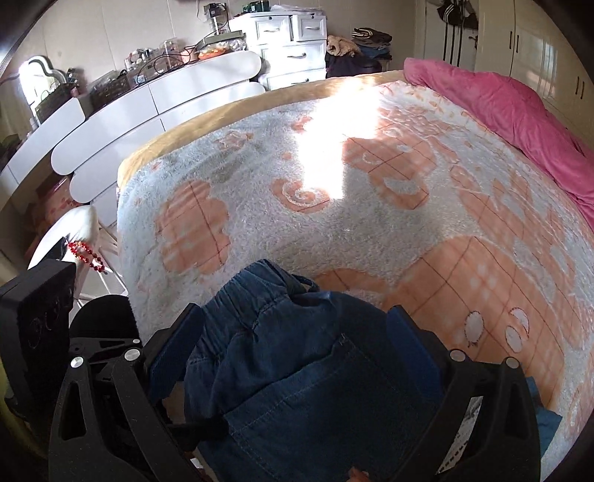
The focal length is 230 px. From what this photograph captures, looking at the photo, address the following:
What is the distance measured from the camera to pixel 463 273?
185 millimetres

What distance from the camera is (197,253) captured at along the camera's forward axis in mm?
220

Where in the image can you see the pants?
(297, 352)

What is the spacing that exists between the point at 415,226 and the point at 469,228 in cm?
8.0

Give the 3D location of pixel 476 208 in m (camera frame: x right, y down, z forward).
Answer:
(0.244, -0.048, 0.233)

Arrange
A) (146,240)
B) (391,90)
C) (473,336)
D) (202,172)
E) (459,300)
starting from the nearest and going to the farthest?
(473,336) → (459,300) → (146,240) → (202,172) → (391,90)

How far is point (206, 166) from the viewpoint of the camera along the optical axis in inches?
11.99

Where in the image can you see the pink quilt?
(520, 122)

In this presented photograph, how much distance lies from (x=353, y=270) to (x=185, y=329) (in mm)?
150

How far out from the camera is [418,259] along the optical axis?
19.9 centimetres

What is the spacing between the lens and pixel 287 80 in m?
1.12

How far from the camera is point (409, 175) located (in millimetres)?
272

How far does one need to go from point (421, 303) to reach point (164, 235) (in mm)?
278

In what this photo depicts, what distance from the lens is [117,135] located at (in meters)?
0.73

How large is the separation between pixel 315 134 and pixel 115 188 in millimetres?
1086

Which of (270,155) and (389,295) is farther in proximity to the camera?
(270,155)

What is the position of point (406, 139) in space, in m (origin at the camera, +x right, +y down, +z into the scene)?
(0.191, -0.179, 0.329)

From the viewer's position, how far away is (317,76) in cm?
120.5

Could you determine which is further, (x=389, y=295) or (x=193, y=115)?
(x=193, y=115)
